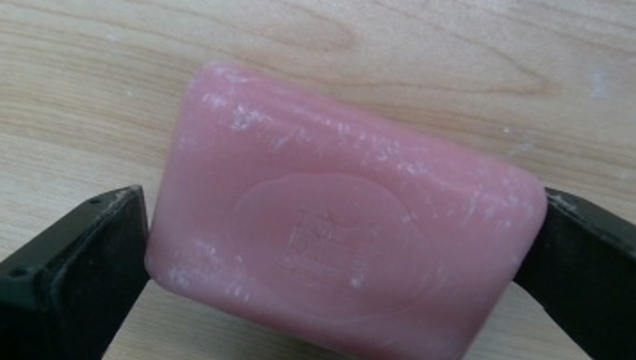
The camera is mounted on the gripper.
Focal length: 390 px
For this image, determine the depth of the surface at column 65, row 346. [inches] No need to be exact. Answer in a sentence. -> Looking through the camera, the surface at column 65, row 346 is about 2 in away.
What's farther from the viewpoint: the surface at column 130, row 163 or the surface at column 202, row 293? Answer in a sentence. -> For the surface at column 130, row 163 versus the surface at column 202, row 293, the deeper object is the surface at column 130, row 163.
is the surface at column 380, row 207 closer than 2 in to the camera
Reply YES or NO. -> NO
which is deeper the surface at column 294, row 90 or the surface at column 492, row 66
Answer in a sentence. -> Between the surface at column 294, row 90 and the surface at column 492, row 66, the object deeper in the scene is the surface at column 492, row 66.
